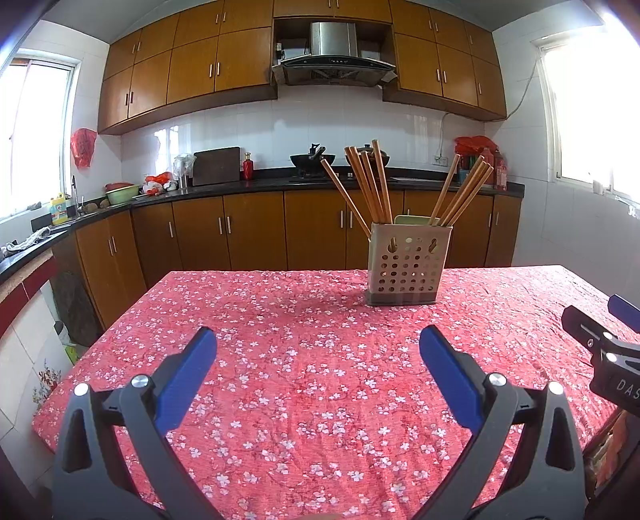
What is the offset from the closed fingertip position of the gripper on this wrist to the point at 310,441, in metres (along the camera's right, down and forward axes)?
(-0.008, 0.128, 0.047)

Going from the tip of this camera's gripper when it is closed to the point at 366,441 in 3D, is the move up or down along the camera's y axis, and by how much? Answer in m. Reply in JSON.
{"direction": "down", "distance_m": 0.128}

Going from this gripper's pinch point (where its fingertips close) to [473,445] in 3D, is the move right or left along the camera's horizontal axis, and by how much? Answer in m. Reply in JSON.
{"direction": "right", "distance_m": 0.040}

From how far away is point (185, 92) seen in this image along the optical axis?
125.1 centimetres

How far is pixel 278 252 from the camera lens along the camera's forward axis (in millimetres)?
1519

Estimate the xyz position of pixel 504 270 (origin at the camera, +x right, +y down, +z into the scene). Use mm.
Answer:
(492, 25, 519)

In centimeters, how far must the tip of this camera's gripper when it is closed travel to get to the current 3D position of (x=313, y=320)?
24.3

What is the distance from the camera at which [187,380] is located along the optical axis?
3.02 inches

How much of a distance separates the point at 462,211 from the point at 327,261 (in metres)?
1.25

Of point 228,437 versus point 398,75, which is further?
point 398,75

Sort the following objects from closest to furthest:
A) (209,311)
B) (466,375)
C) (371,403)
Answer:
(466,375), (371,403), (209,311)

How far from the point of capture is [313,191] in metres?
1.40

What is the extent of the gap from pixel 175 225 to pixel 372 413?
160.1 cm

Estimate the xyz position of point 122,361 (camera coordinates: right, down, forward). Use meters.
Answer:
(-0.274, 0.139, 0.239)

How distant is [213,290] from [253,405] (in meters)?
0.28

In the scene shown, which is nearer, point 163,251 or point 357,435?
point 357,435

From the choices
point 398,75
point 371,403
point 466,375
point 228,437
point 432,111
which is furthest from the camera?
point 432,111

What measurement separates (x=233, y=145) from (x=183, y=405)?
2065 mm

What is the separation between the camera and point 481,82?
130.1 centimetres

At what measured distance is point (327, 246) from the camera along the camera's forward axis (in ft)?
5.01

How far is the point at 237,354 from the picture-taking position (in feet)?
0.95

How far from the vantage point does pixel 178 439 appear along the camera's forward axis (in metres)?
0.16

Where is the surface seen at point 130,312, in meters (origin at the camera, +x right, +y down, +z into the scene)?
(-0.353, 0.096, 0.354)

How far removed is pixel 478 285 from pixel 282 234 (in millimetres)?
1193

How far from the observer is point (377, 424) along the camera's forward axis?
193 millimetres

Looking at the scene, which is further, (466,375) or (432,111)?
(432,111)

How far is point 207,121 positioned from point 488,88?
2422mm
